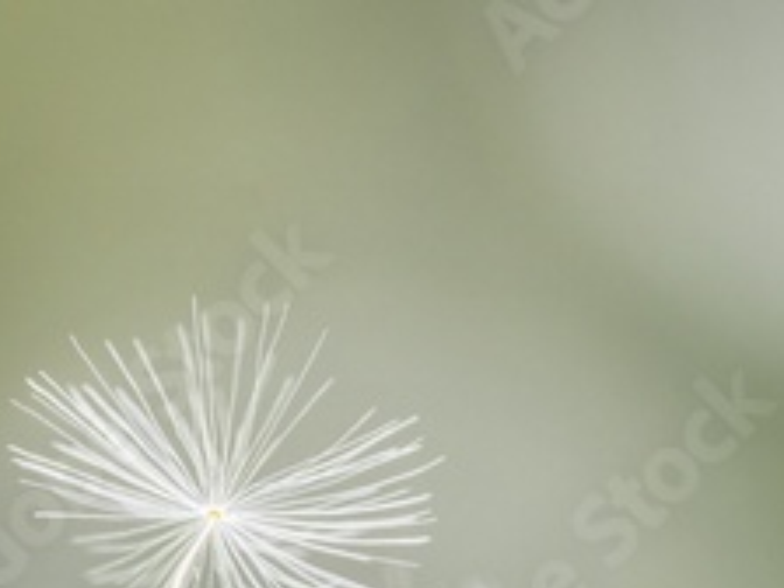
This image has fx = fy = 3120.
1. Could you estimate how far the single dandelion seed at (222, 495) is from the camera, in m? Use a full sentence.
The range from the camera to the single dandelion seed at (222, 495) is 0.086 meters.
